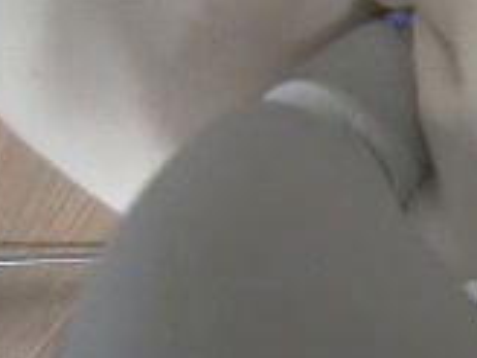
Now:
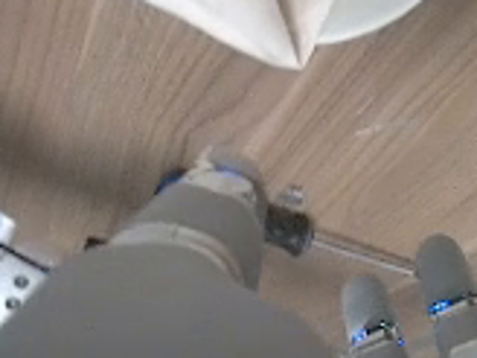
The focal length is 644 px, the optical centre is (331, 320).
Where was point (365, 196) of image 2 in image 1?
out of view
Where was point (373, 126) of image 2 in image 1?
out of view
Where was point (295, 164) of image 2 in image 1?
out of view
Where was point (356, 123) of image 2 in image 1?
out of view
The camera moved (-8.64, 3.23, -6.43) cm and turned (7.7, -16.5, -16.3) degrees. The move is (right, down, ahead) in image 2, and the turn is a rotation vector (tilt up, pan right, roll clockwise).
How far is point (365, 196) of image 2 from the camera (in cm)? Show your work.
Same point in image 1: out of view, so can't triangulate
Depth by eye: about 46.3 cm
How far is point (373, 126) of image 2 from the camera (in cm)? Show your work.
Same point in image 1: out of view, so can't triangulate
Depth by eye: about 39.6 cm
